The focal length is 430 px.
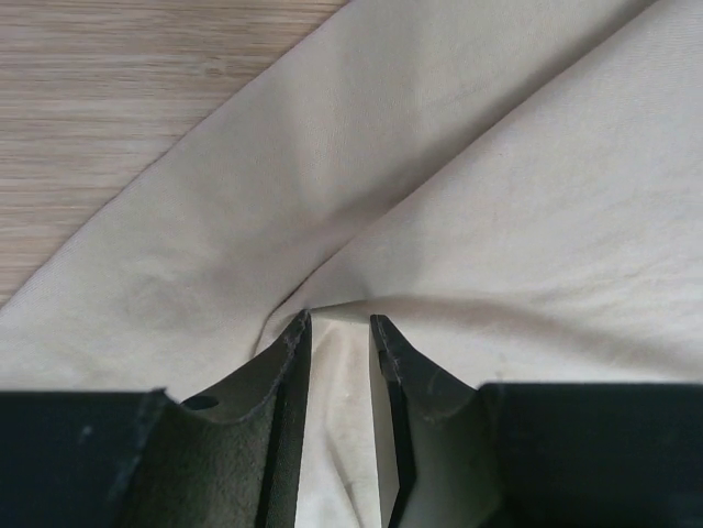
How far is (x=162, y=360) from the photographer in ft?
0.605

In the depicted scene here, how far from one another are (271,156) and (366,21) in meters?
0.048

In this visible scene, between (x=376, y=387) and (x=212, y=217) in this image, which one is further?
(x=212, y=217)

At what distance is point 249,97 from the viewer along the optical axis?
12.8 centimetres

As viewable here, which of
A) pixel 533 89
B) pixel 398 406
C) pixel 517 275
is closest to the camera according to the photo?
pixel 398 406

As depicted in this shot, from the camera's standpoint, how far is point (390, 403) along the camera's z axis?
8.0 cm

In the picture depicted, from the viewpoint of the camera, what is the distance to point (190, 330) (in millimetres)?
176

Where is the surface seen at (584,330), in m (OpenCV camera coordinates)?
(0.100, 0.028, 0.185)

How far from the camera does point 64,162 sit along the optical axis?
134 millimetres

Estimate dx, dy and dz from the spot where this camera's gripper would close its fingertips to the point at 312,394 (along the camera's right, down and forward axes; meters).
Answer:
(-0.014, 0.037, 0.037)

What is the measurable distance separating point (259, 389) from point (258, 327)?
0.096 m

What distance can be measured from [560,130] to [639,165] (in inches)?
1.37

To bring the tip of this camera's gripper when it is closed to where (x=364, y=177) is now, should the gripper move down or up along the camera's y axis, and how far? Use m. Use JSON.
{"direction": "up", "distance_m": 0.048}

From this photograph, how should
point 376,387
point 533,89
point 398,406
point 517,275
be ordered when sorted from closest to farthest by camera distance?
1. point 398,406
2. point 376,387
3. point 533,89
4. point 517,275

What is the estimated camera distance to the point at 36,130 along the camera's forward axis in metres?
0.128

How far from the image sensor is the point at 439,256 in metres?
0.157

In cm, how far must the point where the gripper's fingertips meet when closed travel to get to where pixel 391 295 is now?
2.6

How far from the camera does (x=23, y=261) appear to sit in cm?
15.1

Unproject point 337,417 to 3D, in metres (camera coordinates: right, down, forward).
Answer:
(-0.007, 0.069, 0.196)

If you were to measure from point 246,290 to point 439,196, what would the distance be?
8.0cm

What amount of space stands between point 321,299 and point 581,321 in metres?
0.111

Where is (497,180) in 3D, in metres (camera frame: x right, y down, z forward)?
(0.049, -0.029, 0.147)

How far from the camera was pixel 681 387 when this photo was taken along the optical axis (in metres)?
0.035

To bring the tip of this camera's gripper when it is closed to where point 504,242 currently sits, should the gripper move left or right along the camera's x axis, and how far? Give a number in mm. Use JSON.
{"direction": "right", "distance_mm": 59}

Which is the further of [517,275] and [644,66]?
[517,275]

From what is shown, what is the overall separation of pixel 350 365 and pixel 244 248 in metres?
0.068

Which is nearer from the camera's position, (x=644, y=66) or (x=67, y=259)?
(x=644, y=66)
